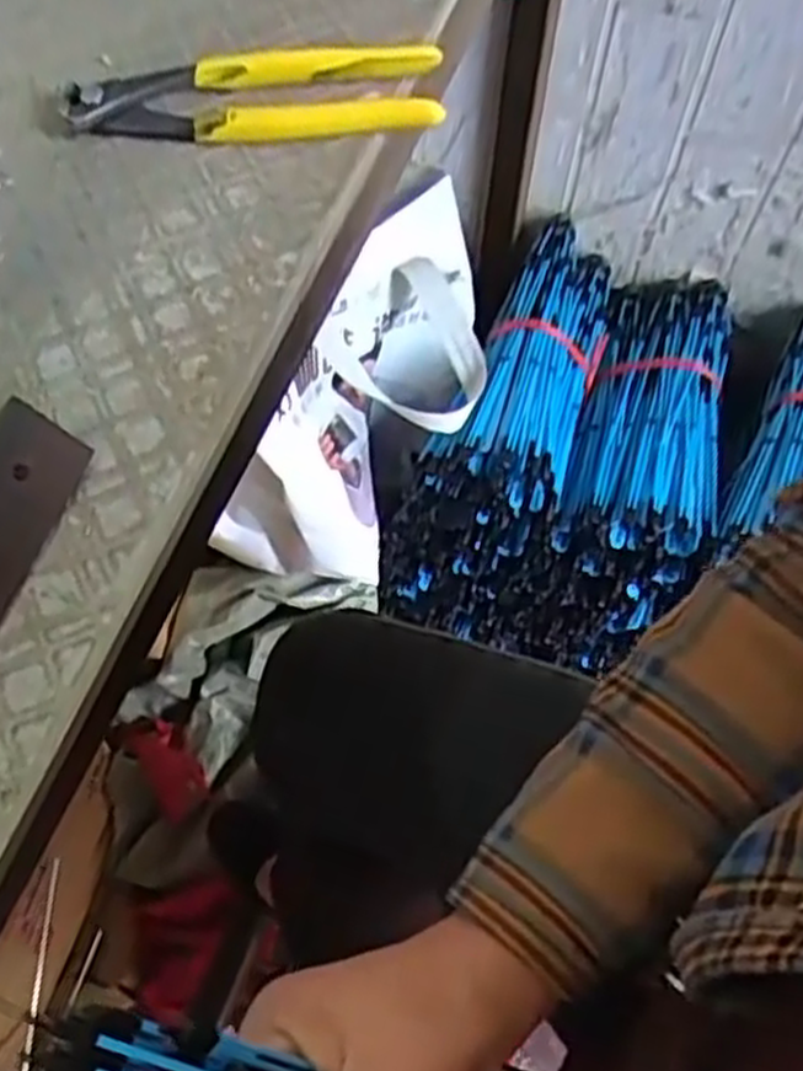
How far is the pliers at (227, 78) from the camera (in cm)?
43.1
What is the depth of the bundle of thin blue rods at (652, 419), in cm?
83.0
